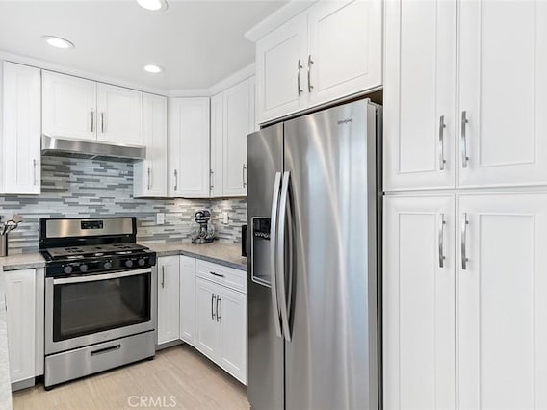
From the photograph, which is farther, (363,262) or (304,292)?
(304,292)

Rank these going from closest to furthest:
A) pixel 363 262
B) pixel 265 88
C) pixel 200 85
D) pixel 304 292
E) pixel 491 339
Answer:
1. pixel 491 339
2. pixel 363 262
3. pixel 304 292
4. pixel 265 88
5. pixel 200 85

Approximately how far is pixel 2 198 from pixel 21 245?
415 mm

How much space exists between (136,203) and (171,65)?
4.80 ft

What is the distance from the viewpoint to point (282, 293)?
172 cm

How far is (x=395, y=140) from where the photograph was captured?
4.60ft

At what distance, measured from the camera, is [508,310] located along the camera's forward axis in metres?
1.09

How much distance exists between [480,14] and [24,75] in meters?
3.08

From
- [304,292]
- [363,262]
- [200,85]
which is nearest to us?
[363,262]

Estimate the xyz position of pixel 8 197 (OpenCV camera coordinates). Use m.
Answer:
(-2.18, -0.06, 2.86)

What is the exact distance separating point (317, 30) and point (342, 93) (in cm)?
41

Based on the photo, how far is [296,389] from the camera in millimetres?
1712

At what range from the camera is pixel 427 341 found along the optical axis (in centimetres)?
129

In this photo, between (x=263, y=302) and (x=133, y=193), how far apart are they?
7.14 feet

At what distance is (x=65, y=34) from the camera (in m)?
2.30

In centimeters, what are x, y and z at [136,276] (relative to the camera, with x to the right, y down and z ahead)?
(-115, 60, 288)

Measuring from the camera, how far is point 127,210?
3477mm

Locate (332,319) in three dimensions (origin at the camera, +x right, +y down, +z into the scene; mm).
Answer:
(268, 514, 1519)

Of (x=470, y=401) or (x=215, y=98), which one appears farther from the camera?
(x=215, y=98)

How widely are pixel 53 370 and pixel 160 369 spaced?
0.74 metres

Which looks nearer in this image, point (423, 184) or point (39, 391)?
point (423, 184)

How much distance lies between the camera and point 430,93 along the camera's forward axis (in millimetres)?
1285

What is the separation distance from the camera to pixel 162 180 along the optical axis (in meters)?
3.37
